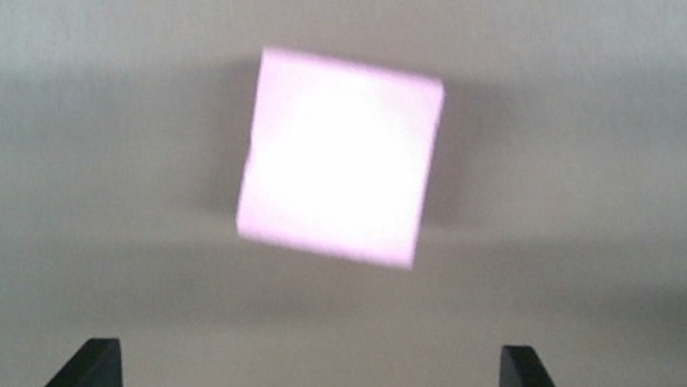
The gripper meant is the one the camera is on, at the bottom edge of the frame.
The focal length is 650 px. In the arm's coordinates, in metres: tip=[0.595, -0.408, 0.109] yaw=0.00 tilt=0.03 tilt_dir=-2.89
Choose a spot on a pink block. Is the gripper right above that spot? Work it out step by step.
Pink block: at (339, 156)
Going straight down, the gripper lands at: (335, 253)
Gap right in the image ≈ 0.006 m
Gap up in the image ≈ 0.050 m
Image right, in the arm's axes = (cos(yaw), sin(yaw)) = (cos(0.00), sin(0.00)) = (1.000, 0.000)
Image up, in the arm's axes = (-sin(yaw), cos(yaw)) = (0.000, 1.000)
Move = gap right × image right + gap up × image up = 0.006 × (1.000, 0.000) + 0.050 × (0.000, 1.000) = (0.006, 0.050) m
Target = tip + move = (0.595, -0.408) + (0.006, 0.050) = (0.601, -0.358) m
Distance to move = √(0.006² + 0.050²) = 0.050 m
Lined up (within 0.02 m)? 0.050 ≥ 0.02, so no
